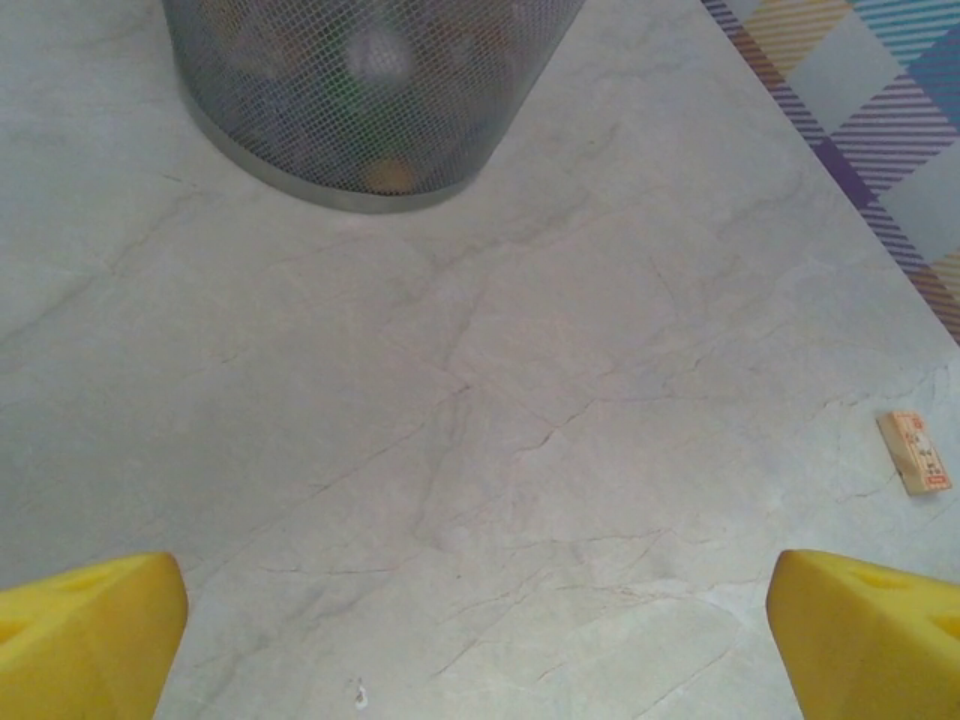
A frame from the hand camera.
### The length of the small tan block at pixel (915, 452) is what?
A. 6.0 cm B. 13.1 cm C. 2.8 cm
A

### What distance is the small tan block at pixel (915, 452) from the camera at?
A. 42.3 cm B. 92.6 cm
A

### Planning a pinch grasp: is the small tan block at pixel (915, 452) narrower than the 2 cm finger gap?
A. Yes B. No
B

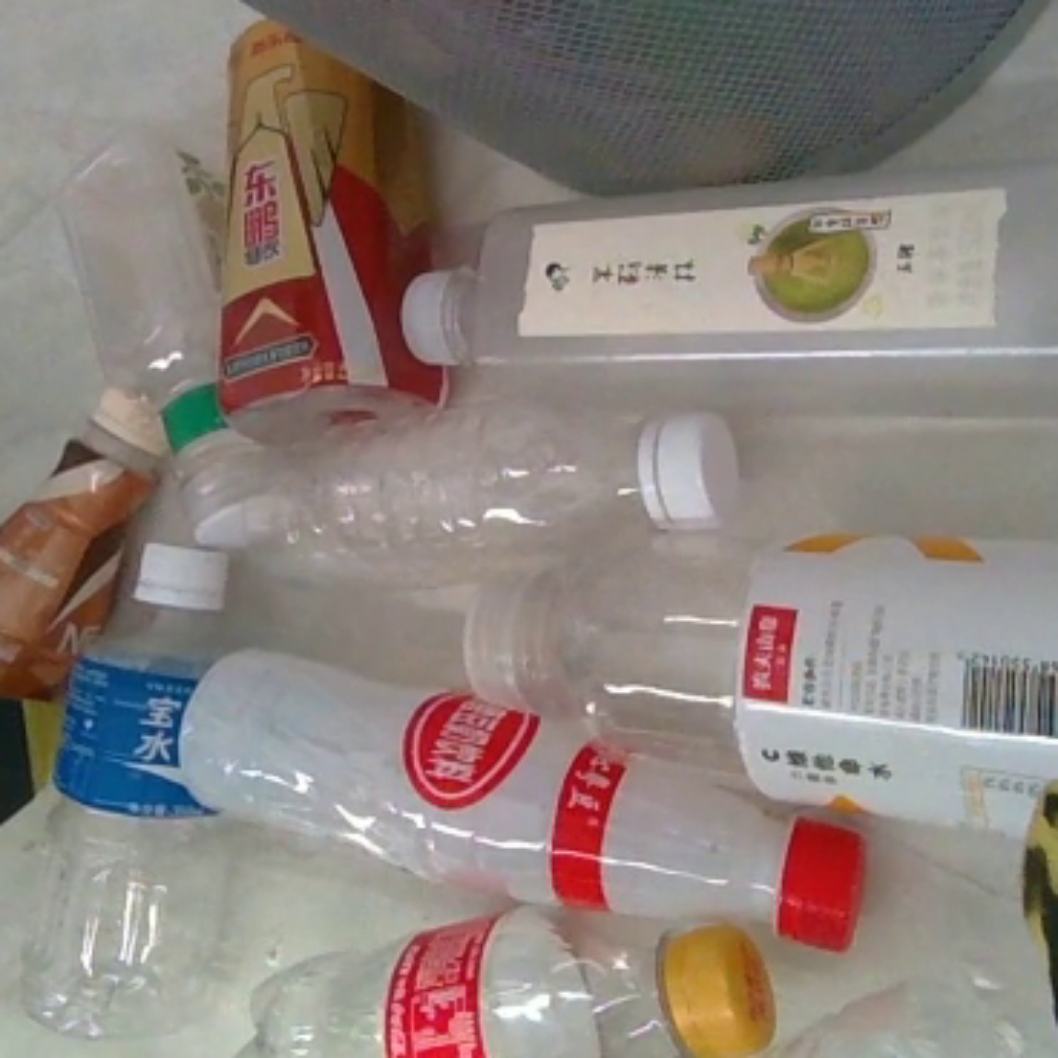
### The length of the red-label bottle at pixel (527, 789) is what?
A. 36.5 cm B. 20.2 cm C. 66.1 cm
B

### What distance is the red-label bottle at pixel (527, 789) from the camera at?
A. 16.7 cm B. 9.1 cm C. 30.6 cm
C

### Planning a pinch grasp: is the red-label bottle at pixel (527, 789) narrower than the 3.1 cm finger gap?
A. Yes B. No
B

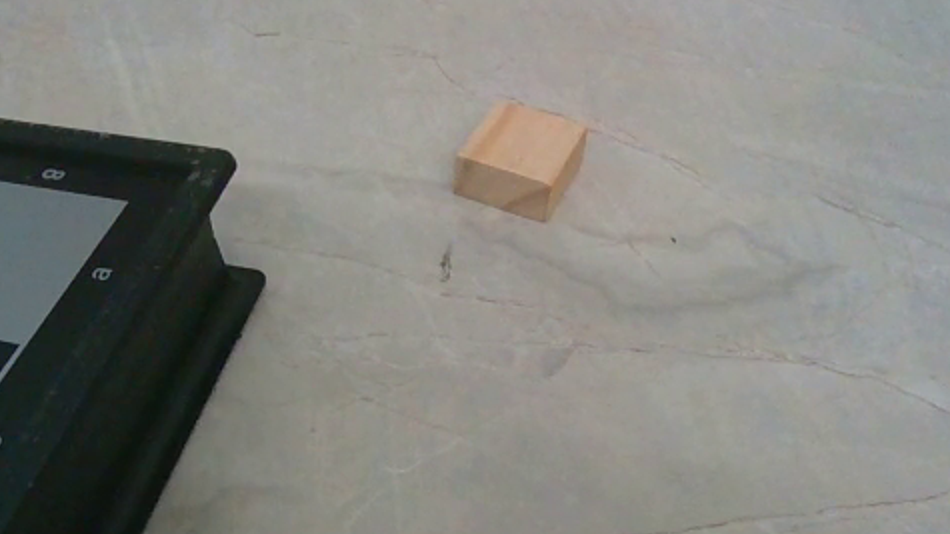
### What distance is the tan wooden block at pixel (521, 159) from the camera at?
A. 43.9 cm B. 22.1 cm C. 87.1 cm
B

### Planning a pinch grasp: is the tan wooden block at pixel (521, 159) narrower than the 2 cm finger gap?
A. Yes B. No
B

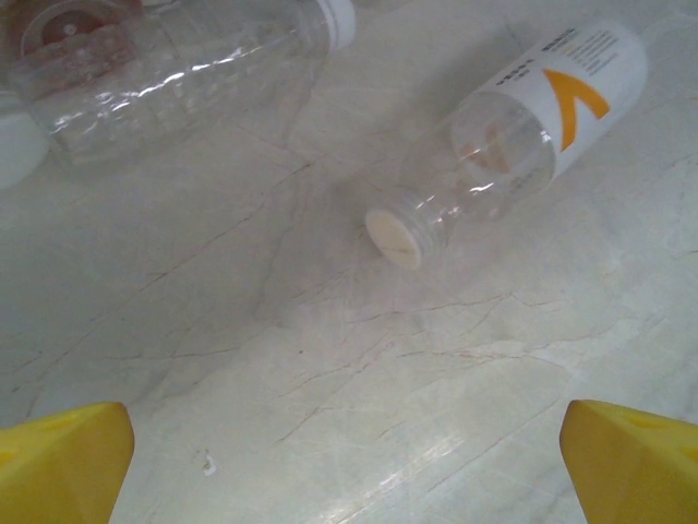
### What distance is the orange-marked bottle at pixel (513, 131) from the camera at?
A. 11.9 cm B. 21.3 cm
B

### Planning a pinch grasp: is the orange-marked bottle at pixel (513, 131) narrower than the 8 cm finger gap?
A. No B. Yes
B

